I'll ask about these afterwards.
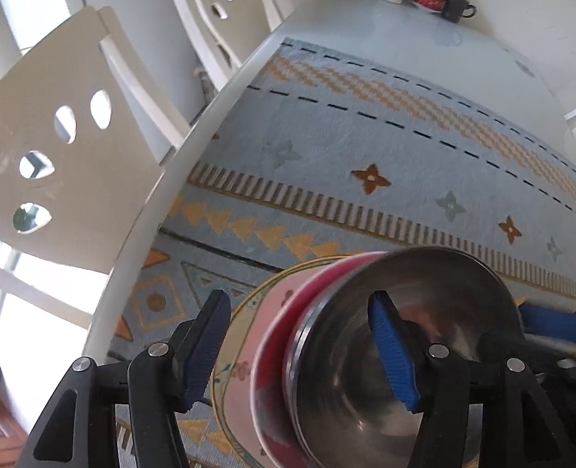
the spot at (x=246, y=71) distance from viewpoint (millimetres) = 335
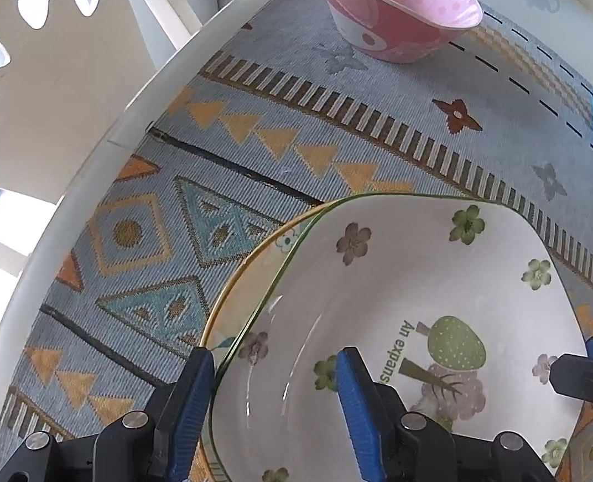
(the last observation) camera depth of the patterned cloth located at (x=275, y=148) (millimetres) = 189
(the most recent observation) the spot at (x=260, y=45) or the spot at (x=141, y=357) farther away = spot at (x=260, y=45)
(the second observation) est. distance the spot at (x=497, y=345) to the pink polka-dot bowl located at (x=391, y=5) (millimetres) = 189
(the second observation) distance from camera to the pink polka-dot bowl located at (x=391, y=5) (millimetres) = 159
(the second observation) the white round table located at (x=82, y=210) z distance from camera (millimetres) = 164
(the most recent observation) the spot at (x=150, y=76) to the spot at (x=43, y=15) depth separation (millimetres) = 122
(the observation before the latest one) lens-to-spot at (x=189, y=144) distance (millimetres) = 268
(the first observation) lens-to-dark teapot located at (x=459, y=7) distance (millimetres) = 509
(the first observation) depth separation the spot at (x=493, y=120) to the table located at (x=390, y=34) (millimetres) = 101
